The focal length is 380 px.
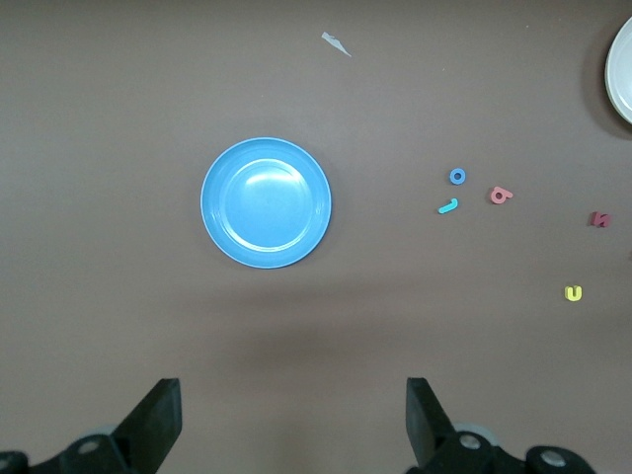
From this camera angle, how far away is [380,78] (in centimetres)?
58.7

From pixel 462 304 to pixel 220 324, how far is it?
1.312ft

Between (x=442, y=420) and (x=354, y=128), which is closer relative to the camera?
(x=442, y=420)

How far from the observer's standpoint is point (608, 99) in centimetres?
59.6

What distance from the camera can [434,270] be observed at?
62.4cm

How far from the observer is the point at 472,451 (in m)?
0.100

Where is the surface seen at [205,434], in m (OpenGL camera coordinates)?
(-0.193, -0.329, -0.648)

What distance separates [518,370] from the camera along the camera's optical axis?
646 millimetres

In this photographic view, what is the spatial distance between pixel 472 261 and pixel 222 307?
0.415 meters

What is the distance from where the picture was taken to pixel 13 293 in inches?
24.22

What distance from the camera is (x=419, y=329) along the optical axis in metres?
0.634

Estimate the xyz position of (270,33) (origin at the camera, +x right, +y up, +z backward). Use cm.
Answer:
(-7.4, 31.5, -57.6)

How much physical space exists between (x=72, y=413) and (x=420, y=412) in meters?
0.721

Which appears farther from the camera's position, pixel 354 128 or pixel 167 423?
pixel 354 128

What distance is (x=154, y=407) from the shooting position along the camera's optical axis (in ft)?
0.414

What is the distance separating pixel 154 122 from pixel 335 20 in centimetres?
31.8

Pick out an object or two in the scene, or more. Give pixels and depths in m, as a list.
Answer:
- blue plate (265,202): 0.600 m
